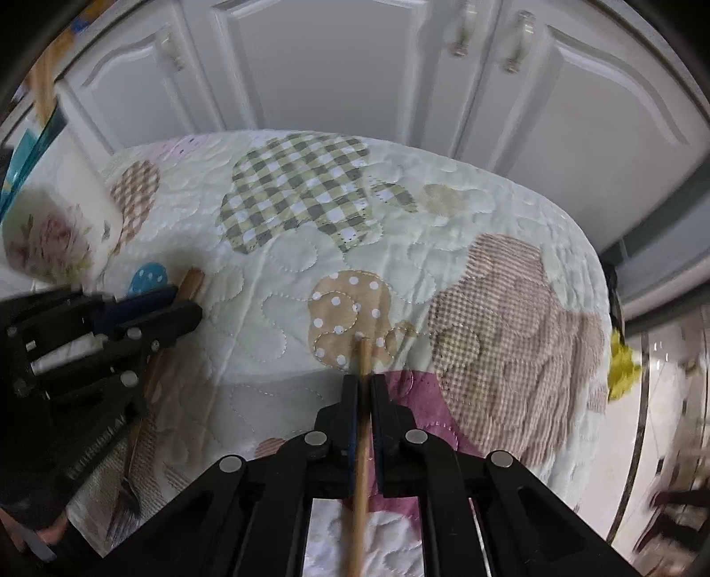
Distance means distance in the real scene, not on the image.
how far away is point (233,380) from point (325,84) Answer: 43.1 centimetres or so.
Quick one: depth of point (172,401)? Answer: Around 12.2 centimetres.
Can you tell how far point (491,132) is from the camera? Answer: Roughly 32.4 centimetres from the viewpoint.
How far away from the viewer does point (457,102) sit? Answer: The camera is 29.3 centimetres from point (457,102).
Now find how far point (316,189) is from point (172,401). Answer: Looks like 15.3 centimetres.
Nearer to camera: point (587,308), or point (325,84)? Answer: Point (587,308) is closer.
